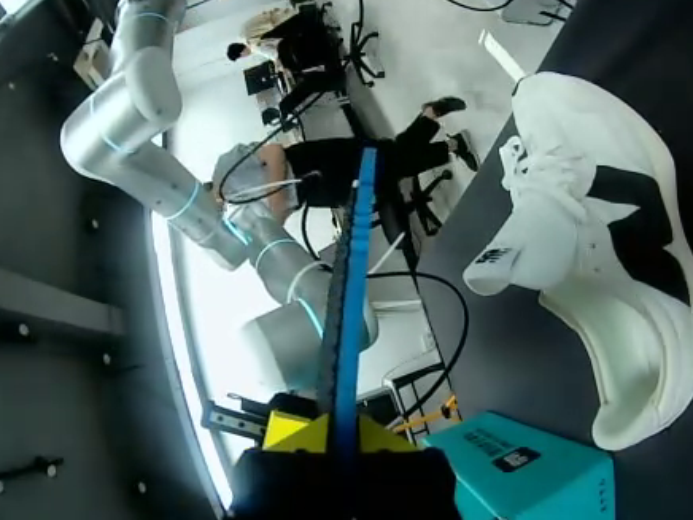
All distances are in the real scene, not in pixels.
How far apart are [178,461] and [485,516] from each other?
123.67 inches

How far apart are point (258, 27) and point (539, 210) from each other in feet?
11.997

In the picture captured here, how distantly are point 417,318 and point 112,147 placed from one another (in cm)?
320.8

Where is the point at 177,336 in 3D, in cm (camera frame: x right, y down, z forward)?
(-161.1, 69.2, 283.8)

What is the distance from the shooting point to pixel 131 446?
96.76 inches

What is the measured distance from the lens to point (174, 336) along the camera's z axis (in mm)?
2833

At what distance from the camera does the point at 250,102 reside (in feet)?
12.359

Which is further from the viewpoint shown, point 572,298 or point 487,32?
point 487,32

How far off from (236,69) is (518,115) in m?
4.773

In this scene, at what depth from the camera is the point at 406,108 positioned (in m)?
2.438

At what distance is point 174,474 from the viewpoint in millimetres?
2513

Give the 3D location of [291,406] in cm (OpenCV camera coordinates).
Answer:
(-3.7, 9.7, 20.7)

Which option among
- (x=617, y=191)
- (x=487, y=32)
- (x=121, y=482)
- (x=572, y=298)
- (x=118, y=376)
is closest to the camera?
(x=617, y=191)

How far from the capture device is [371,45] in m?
2.553

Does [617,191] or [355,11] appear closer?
[617,191]

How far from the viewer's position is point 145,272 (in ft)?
9.945

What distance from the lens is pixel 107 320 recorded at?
97.52 inches

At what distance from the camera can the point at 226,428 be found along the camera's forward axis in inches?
7.56

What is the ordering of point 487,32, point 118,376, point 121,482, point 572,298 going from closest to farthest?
point 572,298, point 487,32, point 121,482, point 118,376

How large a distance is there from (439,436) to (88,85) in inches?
162.67

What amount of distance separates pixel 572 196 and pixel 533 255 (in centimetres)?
5.6

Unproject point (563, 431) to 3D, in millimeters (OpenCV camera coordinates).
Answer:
(307, 228, 349)
